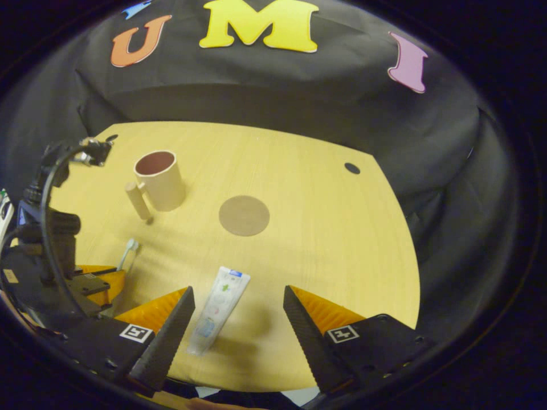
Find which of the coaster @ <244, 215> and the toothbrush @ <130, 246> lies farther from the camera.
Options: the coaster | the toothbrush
the coaster
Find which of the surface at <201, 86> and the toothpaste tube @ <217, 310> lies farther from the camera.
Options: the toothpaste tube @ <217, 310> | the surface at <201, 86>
the surface at <201, 86>
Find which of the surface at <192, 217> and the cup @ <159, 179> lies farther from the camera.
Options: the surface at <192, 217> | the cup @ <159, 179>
the surface at <192, 217>
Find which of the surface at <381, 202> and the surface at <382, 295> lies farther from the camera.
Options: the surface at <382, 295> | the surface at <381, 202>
the surface at <381, 202>
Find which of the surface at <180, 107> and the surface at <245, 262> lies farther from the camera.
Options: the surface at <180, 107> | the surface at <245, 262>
the surface at <180, 107>
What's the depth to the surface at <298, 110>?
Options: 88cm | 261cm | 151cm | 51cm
51cm
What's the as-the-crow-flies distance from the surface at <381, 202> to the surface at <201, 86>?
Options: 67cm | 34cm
67cm
